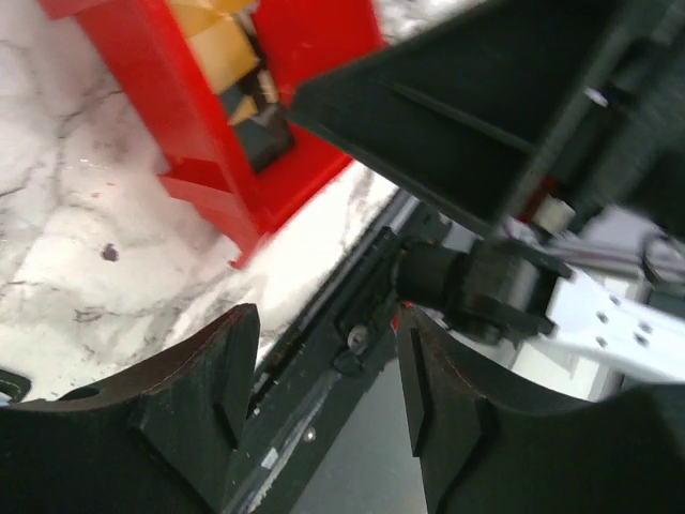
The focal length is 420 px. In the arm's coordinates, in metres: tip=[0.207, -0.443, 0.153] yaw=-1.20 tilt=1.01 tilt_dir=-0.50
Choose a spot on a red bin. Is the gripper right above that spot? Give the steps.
Red bin: pixel (307, 38)
Going straight down, the gripper lands at: (147, 252)
Gap right in the picture: about 0.086 m
Gap up in the picture: about 0.114 m
Picture right, in the arm's axes = (cos(yaw), sin(yaw)) = (cos(-1.20), sin(-1.20)) = (0.362, -0.932)
Picture up, in the arm's axes = (-sin(yaw), cos(yaw)) = (0.932, 0.362)
Move = gap right * picture right + gap up * picture up = 0.086 * (0.362, -0.932) + 0.114 * (0.932, 0.362) = (0.137, -0.039) m
Target = tip + move = (0.207, -0.443) + (0.137, -0.039) = (0.344, -0.482) m
Length of the move = sqrt(0.137^2 + (-0.039)^2) = 0.142 m
Lined up (within 0.02 m)? 0.142 >= 0.02, so no
